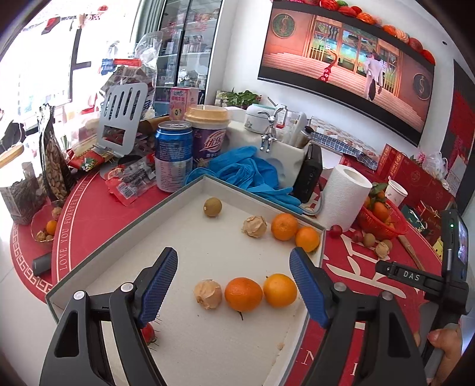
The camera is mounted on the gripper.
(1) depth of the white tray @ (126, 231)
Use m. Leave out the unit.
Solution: 0.178
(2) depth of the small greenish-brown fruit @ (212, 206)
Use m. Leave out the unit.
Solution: 0.256
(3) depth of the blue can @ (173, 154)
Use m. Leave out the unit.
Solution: 0.249
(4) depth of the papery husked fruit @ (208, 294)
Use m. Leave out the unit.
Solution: 0.145
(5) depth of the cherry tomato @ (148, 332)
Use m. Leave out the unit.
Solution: 0.112
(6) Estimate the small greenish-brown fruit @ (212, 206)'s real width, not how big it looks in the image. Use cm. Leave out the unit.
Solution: 2.7
